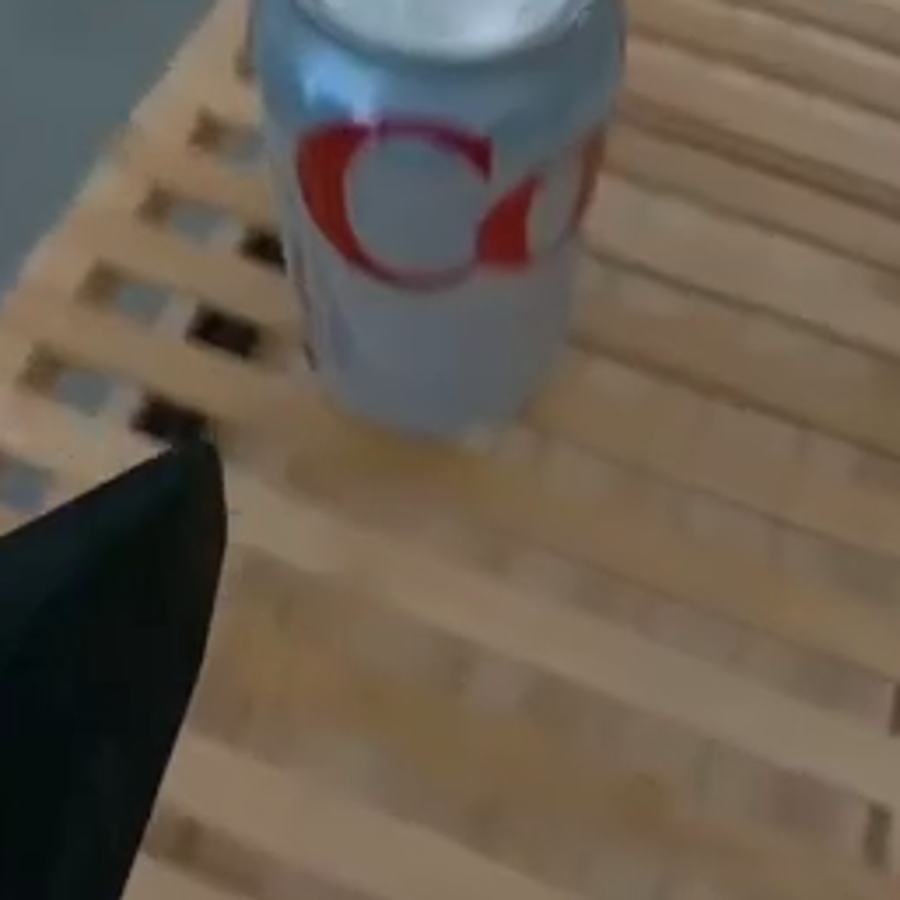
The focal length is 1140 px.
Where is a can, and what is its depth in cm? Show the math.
Position in the image: (439, 131)
Endpoints: (267, 131), (604, 131)
Size in the image = 604 - 267 = 337 px
True size ≈ 5.6 cm
Depth = focal length × true size / size in the image = 1140 × 5.6 / 337 = 18.9 cm
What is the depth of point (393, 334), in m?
0.225
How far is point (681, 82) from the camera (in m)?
0.331
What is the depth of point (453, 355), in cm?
23.2
